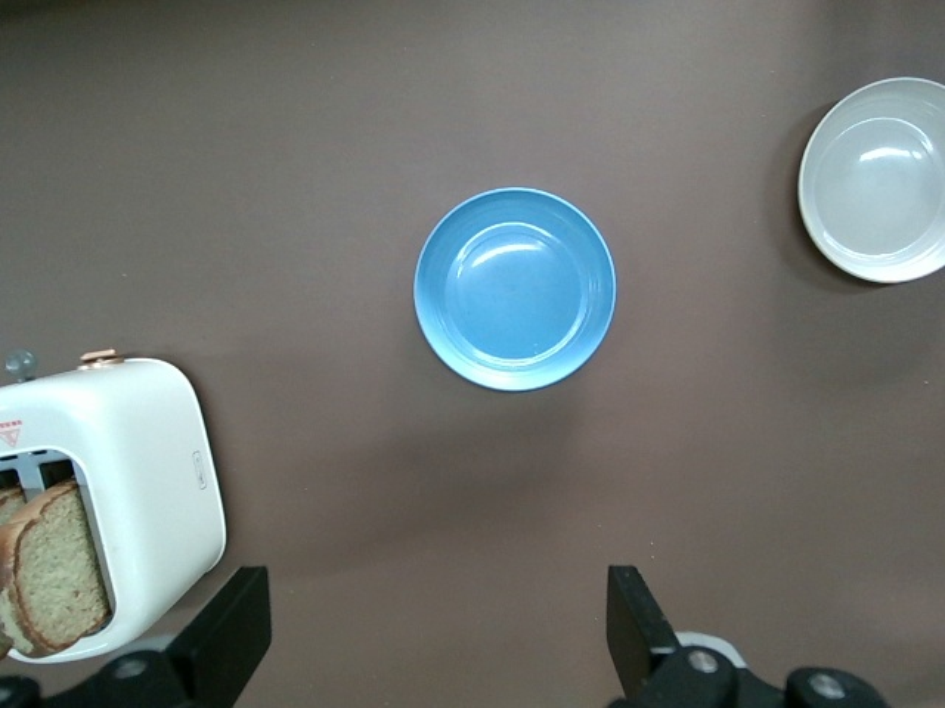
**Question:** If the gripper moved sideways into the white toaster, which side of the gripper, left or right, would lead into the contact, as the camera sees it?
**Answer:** Left.

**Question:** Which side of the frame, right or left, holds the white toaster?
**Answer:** Left.

